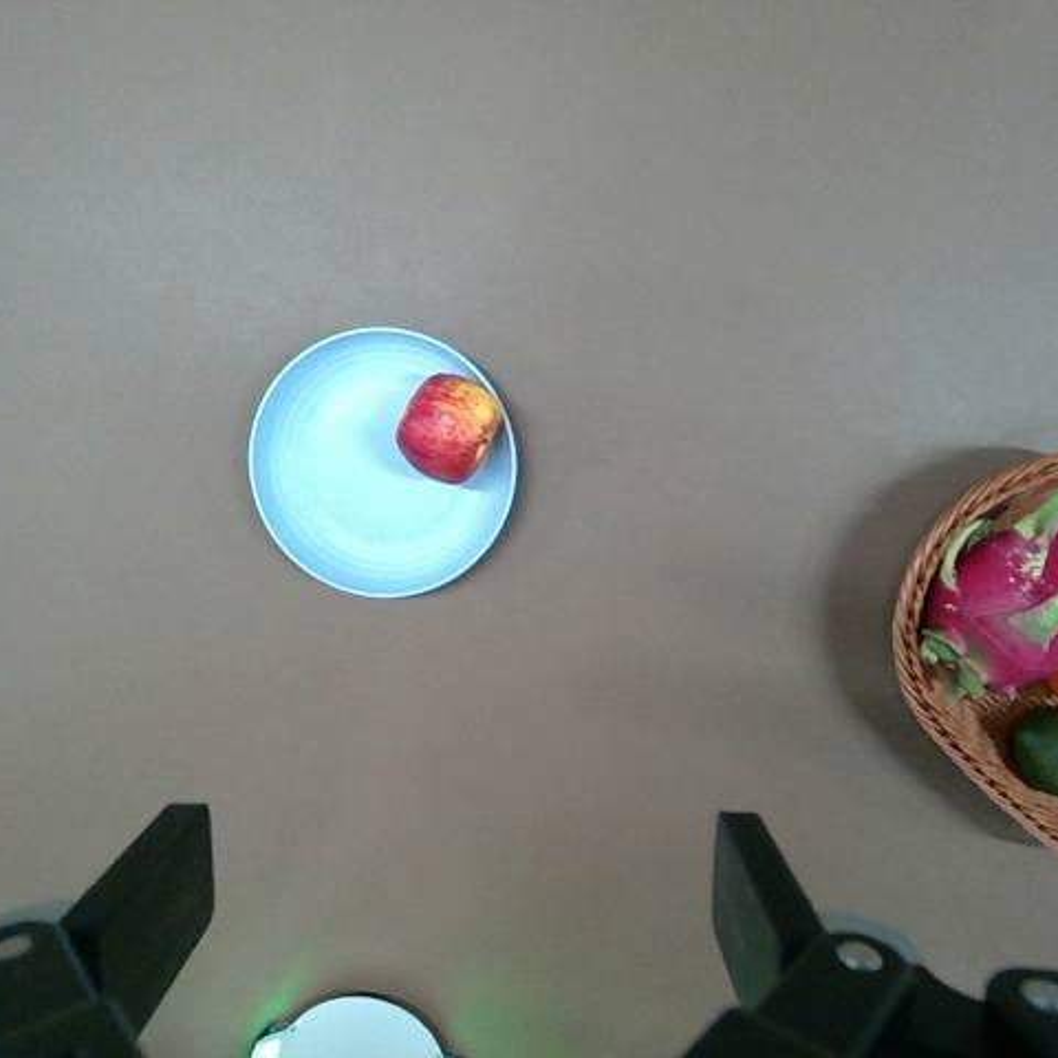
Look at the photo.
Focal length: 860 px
(1) The apple located at [450, 424]: how wide? Reply in plain English.
Solution: The apple located at [450, 424] has a width of 6.1 cm.
(2) Which one is deeper in the image, the blue plate located at [371, 527] or the pink dragon fruit located at [1023, 596]? Reply in plain English.
Solution: Out of the pink dragon fruit located at [1023, 596] and the blue plate located at [371, 527], the one further from the camera is the blue plate.
